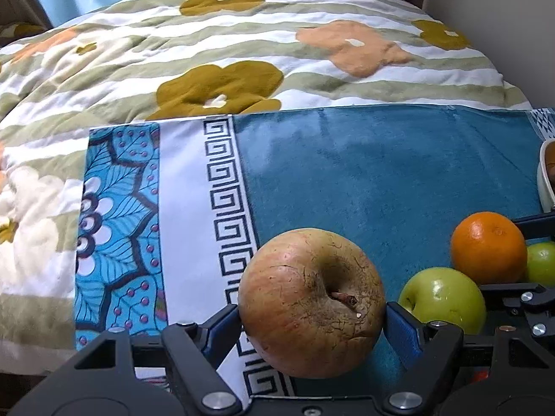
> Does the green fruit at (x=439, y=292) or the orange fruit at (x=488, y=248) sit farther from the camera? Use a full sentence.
Of the green fruit at (x=439, y=292) and the orange fruit at (x=488, y=248), the one farther from the camera is the orange fruit.
